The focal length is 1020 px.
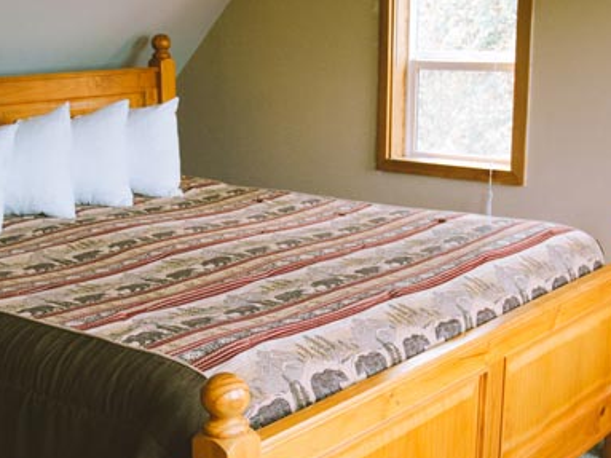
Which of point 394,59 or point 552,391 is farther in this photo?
point 394,59

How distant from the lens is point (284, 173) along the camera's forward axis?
4.65 m

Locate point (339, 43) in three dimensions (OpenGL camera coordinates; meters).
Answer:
(0.14, 0.77, -4.33)

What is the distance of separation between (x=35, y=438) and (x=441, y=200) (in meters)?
2.40

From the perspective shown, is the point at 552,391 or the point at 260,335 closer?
the point at 260,335

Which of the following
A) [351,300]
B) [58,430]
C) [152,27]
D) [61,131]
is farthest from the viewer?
[152,27]

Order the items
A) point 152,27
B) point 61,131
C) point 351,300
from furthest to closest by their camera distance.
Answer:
1. point 152,27
2. point 61,131
3. point 351,300

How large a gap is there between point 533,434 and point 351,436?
0.86 metres

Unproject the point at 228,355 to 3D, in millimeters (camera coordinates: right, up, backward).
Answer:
(-154, -254, -2053)

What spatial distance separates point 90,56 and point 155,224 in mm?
1205

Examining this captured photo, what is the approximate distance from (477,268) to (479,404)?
44 cm

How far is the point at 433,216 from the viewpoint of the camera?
3.45 metres

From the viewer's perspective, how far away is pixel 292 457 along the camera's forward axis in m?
1.88

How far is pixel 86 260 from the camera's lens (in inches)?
114

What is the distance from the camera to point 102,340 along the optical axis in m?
2.14

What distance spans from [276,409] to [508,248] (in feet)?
4.01

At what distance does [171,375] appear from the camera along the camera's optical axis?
77.0 inches

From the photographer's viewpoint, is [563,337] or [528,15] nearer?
[563,337]

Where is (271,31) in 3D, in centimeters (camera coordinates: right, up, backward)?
(-15, 86, -453)

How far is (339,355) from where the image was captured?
216 cm

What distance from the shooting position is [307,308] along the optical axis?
7.85ft

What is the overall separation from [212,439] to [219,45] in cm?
327

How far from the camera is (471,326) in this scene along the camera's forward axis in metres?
2.53
